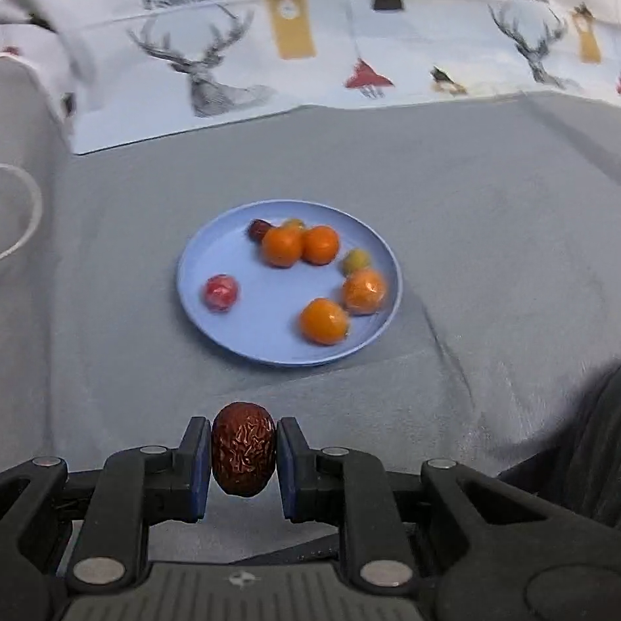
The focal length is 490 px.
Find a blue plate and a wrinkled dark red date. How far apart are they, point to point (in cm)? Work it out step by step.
Blue plate: pixel (261, 345), depth ≈ 41.0 cm
Wrinkled dark red date: pixel (242, 455), depth ≈ 13.7 cm
Offset across the image ≈ 1.8 cm
Depth offset = 41.0 − 13.7 = 27.3 cm
Straight-line distance = √(offset across the image² + depth offset²) = √(1.8² + 27.3²) = 27.4 cm
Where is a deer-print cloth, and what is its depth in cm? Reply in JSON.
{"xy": [392, 43], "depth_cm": 68.9}
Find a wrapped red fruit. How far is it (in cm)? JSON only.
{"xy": [221, 293], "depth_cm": 42.0}
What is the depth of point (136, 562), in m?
0.063
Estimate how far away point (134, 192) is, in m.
0.556
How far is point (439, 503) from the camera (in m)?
0.082
